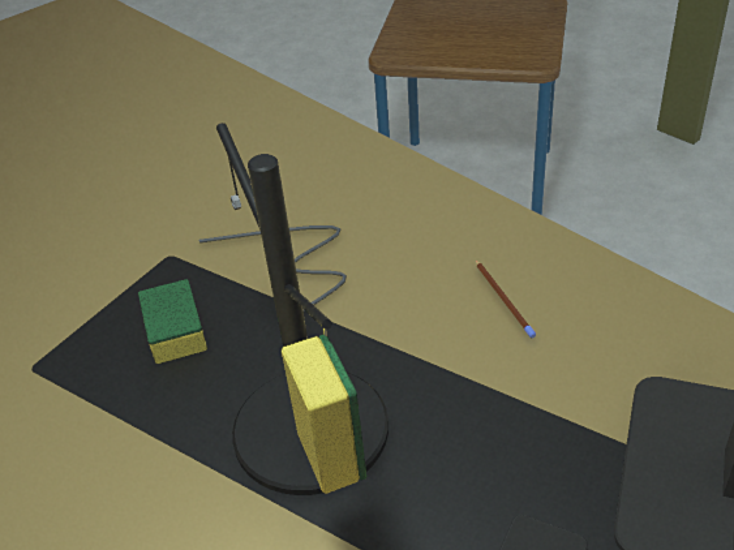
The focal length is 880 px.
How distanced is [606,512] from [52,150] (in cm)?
97.7

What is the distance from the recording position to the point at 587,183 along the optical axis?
239.0cm

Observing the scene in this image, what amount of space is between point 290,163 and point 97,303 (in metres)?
0.354

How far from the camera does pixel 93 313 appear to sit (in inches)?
41.82

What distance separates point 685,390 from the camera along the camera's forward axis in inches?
35.01

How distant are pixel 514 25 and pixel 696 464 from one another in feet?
4.965

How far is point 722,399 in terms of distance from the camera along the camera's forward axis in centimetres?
87.6

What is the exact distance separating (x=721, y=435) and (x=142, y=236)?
2.459ft

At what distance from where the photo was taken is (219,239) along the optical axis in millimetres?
1148

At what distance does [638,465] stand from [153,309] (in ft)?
1.804

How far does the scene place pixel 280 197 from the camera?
69.9 centimetres

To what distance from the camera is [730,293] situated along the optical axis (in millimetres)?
2020

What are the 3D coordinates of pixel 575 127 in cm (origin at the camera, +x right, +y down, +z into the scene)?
(62.1, -44.1, 260.7)

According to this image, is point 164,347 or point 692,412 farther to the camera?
point 164,347

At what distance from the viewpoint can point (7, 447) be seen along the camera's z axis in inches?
35.99

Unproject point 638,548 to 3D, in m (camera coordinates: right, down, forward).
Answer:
(0.238, 0.240, 0.759)

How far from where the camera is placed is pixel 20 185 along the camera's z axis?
1.283 metres

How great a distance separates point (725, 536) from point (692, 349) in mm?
240

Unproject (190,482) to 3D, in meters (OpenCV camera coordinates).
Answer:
(-0.172, 0.204, 0.862)
